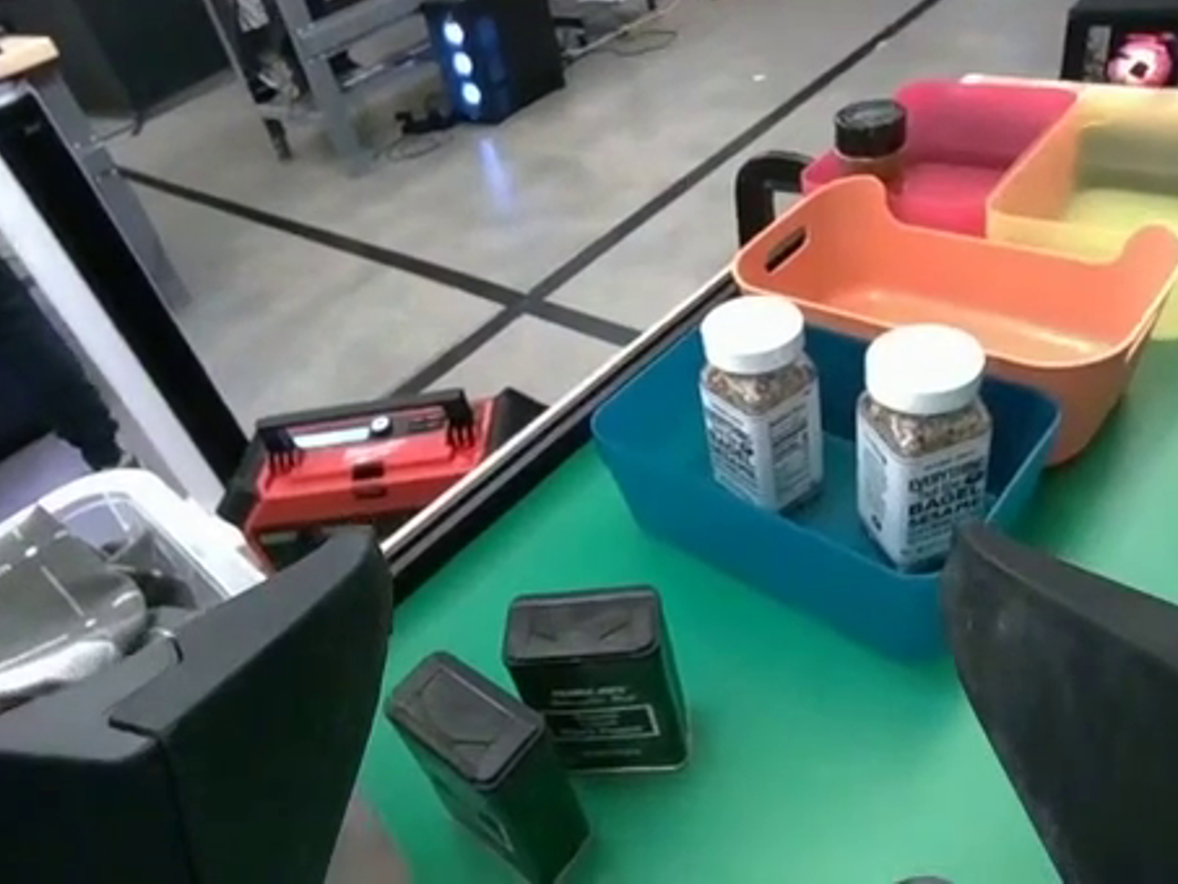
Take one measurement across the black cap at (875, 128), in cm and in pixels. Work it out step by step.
Actual size ≈ 4.3 cm
Opposite edges: (836, 128), (906, 128)
Size in pixels = 906 − 836 = 70 px
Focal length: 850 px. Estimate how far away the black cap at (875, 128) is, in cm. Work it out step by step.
Distance = focal length × actual size ÷ size in pixels = 850 × 4.3 ÷ 70 = 52.2 cm
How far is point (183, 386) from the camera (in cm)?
167.7
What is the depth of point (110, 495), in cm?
30.6
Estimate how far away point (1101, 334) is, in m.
0.466
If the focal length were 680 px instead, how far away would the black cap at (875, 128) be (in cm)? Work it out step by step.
Distance = focal length × actual size ÷ size in pixels = 680 × 4.3 ÷ 70 = 41.8 cm
